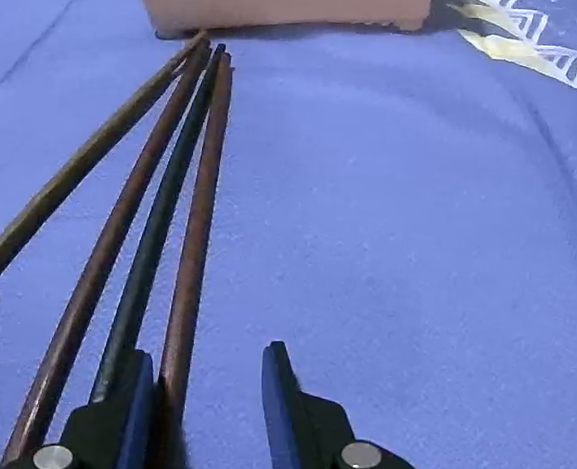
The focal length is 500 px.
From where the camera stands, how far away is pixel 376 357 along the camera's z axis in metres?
0.13

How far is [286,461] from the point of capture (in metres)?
0.09

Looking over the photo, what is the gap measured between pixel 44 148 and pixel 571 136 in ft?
0.74

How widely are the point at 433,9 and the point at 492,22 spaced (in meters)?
0.04

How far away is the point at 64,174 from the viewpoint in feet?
0.58

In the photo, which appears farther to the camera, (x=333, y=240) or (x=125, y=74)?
(x=125, y=74)

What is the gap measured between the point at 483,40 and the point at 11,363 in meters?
0.26

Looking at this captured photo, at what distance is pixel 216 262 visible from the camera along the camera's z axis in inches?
6.02

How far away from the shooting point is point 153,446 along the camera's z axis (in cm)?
11.6

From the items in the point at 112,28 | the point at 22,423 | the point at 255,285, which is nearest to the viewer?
the point at 22,423

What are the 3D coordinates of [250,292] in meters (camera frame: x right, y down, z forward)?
(-0.011, 0.017, 0.146)

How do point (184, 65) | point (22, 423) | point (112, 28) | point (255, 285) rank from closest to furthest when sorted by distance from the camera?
point (22, 423)
point (255, 285)
point (184, 65)
point (112, 28)

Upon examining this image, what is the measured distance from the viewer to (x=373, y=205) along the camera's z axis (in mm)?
166

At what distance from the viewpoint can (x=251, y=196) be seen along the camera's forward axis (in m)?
0.17

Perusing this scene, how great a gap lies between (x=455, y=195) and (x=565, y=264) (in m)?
0.05

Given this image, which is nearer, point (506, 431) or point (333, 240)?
point (506, 431)

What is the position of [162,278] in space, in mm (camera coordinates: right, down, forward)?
(-38, 13, 149)

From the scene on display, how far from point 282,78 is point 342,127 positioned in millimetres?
44

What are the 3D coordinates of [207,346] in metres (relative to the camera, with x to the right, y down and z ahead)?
(-0.022, 0.031, 0.134)

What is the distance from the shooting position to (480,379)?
125 millimetres

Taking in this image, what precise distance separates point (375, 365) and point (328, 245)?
0.04 meters

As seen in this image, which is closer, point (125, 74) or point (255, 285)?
point (255, 285)

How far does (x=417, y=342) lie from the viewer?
134 mm
